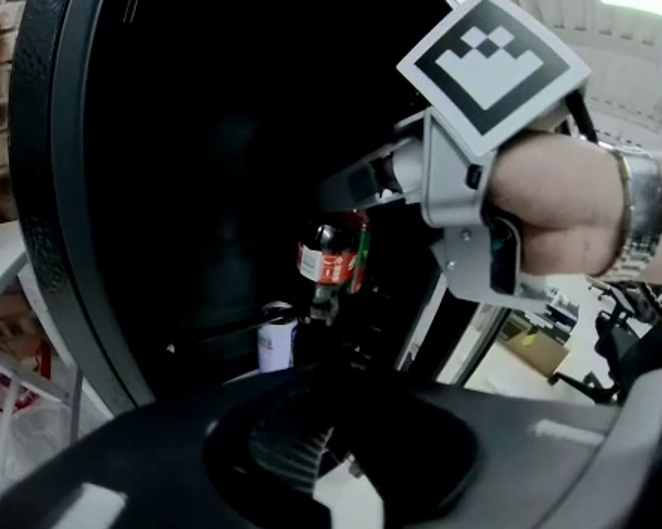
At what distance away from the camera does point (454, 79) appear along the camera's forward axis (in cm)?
7.2

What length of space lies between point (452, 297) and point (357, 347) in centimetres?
21.9

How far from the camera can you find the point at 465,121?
0.074 m

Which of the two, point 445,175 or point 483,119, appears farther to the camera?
point 445,175

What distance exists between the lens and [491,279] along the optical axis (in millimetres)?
114

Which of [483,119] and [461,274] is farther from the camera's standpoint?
[461,274]

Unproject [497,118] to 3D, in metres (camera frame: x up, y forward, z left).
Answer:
(0.056, 0.066, -0.065)

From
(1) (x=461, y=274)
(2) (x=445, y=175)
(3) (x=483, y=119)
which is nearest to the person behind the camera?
(3) (x=483, y=119)

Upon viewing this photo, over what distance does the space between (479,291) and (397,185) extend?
0.259ft

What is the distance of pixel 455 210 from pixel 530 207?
36 mm

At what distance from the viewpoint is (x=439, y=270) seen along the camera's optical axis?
28.3cm

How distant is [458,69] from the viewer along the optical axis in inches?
2.71

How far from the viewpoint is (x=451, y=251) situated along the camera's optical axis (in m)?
0.121

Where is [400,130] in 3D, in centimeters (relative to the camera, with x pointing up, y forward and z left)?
(7.6, 11.3, -4.0)

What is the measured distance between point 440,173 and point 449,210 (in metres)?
0.018

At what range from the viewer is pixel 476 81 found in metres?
0.066

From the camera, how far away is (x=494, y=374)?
0.998m

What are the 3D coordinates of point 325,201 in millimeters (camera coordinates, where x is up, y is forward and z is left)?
(47, 164, 4)

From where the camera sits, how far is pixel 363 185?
13.6 centimetres

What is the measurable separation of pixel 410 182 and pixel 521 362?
5.265 ft

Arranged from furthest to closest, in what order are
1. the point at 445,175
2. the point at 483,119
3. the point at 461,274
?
the point at 461,274
the point at 445,175
the point at 483,119

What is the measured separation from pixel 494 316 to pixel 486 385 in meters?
0.731
